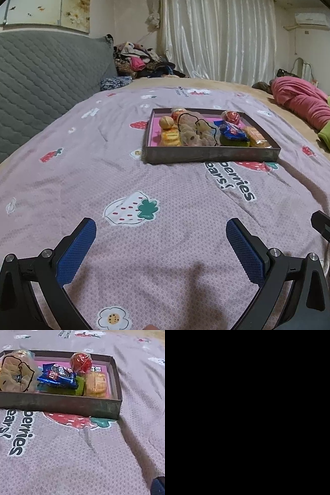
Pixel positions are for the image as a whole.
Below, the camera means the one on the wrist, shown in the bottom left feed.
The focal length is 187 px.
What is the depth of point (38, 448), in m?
0.23
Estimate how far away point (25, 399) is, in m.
0.30
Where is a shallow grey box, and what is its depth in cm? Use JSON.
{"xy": [43, 402], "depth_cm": 30.5}
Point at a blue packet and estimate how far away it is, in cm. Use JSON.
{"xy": [58, 377], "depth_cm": 32.3}
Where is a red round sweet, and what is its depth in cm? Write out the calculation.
Pixel: (82, 362)
Edges: (70, 362), (92, 362)
Size in pixels = 92 - 70 = 22 px
Physical size: about 5.0 cm
Distance from the camera = focal length * physical size / size in pixels = 187 * 5.0 / 22 = 42.5 cm
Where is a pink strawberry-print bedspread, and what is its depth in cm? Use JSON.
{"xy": [76, 455], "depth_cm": 22.4}
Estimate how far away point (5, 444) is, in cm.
23.7
